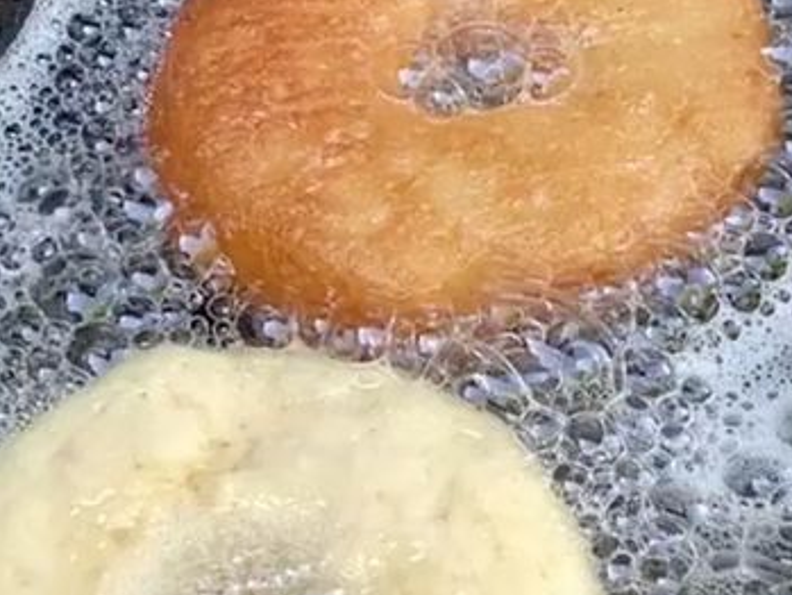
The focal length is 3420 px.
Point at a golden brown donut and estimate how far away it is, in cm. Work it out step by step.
Location: (464, 80)
Opposite edges: (153, 139), (761, 21)
Apparent span = √((761 - 153)² + (139 - 21)²) = 619 px
True span ≈ 10.4 cm
Depth = focal length × true span / apparent span = 3420 × 10.4 / 619 = 57.5 cm
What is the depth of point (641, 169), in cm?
56.5
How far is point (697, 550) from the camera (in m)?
0.55
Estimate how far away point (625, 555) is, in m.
0.55
